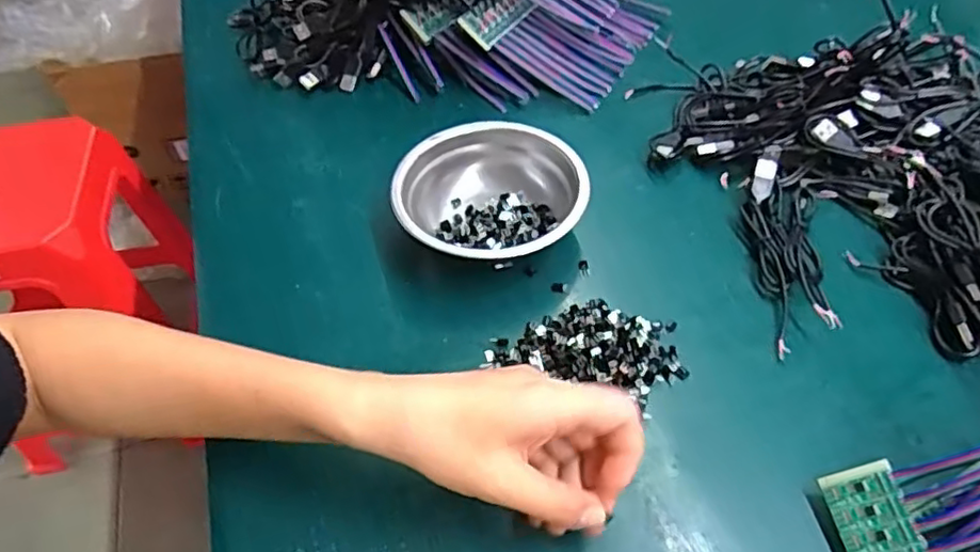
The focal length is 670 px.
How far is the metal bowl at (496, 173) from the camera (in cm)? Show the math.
Edge pixels: (389, 191), (590, 191)
True size ~ 13.7 cm
Apparent size = 590 - 389 = 201 px
Depth = focal length * true size / apparent size = 670 * 13.7 / 201 = 45.7 cm
